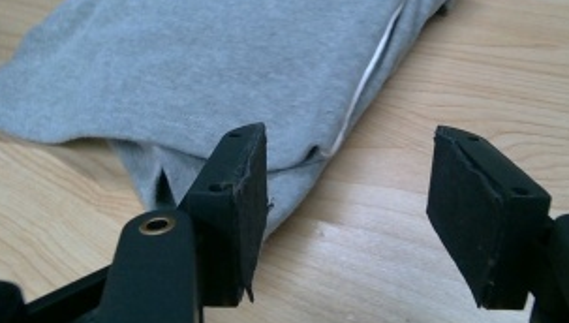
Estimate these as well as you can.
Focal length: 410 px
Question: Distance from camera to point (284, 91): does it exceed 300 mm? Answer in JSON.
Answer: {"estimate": false}

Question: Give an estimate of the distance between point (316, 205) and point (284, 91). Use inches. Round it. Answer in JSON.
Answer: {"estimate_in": 2}

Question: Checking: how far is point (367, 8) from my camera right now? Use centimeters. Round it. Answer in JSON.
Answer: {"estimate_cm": 20}

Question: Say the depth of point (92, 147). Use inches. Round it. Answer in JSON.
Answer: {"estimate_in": 9}

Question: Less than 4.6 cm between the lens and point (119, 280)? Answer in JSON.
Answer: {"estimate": false}

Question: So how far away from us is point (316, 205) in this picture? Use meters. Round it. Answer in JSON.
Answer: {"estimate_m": 0.18}

